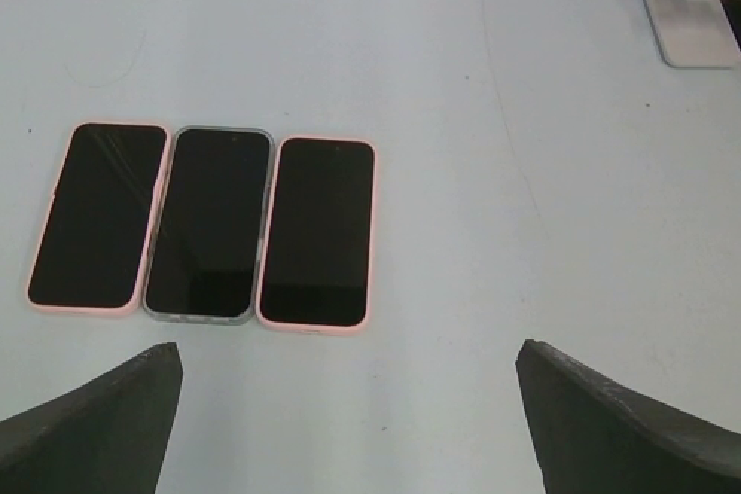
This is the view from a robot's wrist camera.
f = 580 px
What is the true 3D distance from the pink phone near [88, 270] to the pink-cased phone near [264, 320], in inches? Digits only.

4.8

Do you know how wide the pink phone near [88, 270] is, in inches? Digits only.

2.9

